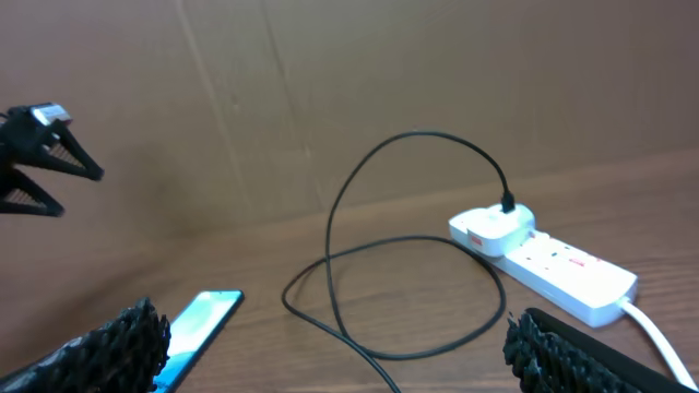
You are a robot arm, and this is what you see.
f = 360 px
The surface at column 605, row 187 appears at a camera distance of 49.3 cm.
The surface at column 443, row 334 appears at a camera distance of 33.1 cm.
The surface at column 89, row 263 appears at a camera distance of 72.5 cm.
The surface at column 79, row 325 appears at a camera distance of 50.9 cm.
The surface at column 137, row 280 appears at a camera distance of 59.9 cm.
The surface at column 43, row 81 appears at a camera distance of 64.8 cm.
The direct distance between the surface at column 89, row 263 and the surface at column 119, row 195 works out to 15.5 cm.
